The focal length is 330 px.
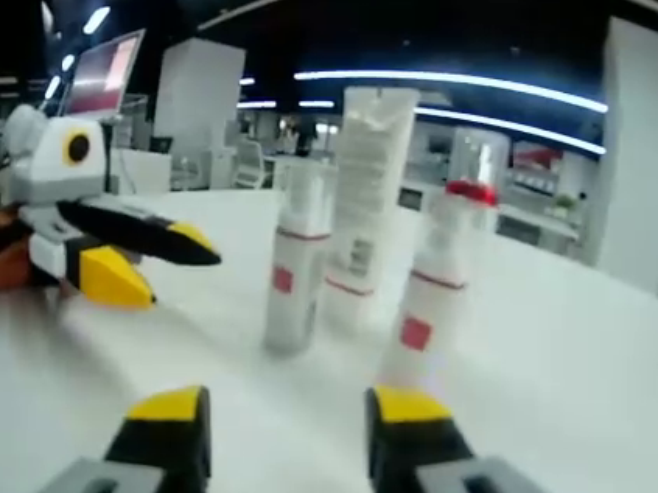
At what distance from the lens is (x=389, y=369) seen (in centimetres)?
16.6

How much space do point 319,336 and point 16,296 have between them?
281mm

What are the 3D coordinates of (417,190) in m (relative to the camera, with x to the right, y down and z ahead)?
(0.712, -0.443, 2.519)

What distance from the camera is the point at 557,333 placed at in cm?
31.9

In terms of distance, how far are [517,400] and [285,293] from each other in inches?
7.60

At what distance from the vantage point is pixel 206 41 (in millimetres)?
4025

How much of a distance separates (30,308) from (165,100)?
4.965 m

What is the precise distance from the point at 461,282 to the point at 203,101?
5.058 metres

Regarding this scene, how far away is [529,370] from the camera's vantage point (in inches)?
9.41

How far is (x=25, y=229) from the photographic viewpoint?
15.8 centimetres

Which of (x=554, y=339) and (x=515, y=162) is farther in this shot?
(x=515, y=162)

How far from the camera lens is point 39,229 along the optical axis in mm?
144

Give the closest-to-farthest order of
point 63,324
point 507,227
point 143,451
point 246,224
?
point 143,451 → point 63,324 → point 246,224 → point 507,227

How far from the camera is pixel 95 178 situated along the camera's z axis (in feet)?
0.676

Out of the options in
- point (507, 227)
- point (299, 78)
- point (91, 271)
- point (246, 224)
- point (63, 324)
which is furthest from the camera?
point (299, 78)

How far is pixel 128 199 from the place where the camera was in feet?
1.985

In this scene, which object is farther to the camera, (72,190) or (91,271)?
(72,190)

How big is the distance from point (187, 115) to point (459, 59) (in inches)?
155.53

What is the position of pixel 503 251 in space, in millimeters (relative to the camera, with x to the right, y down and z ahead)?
(444, 11, 746)

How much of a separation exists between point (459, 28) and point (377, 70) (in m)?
1.905

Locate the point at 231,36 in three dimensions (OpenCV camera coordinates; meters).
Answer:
(-1.407, -3.264, 4.124)

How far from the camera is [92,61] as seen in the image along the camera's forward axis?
0.670 meters

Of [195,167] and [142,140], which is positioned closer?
[195,167]
